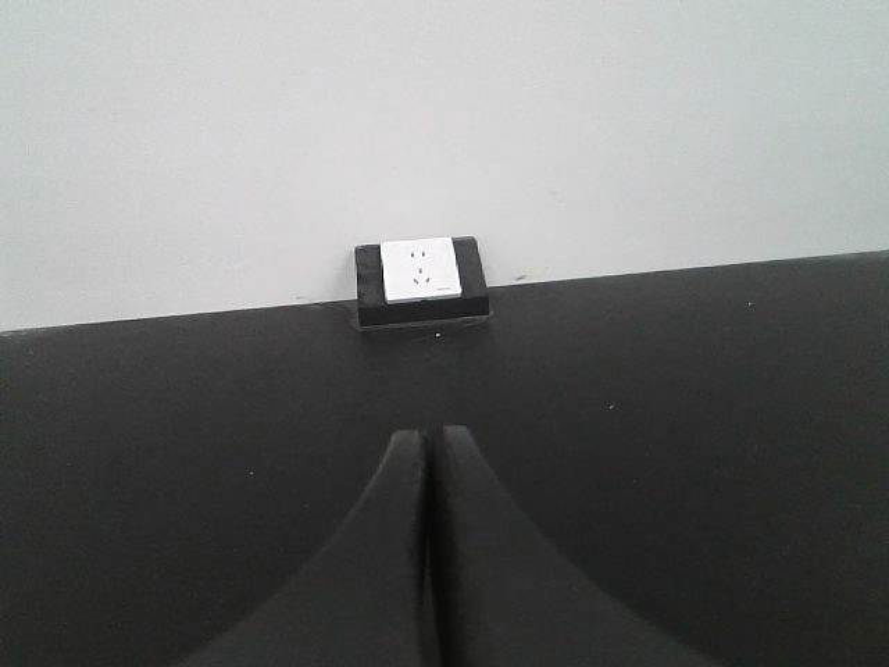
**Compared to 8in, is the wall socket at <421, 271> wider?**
no

